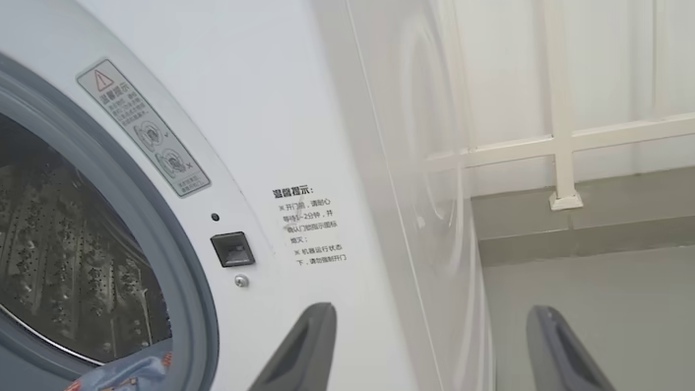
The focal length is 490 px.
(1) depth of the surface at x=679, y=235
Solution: It's roughly 897 mm from the lens.
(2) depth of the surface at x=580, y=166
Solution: It's roughly 1095 mm from the lens.
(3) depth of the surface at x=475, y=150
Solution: It's roughly 1003 mm from the lens.
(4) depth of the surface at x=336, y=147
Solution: It's roughly 232 mm from the lens.
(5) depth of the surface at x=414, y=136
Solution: It's roughly 345 mm from the lens.
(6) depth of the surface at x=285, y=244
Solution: It's roughly 261 mm from the lens.
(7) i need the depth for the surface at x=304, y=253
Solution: 260 mm.
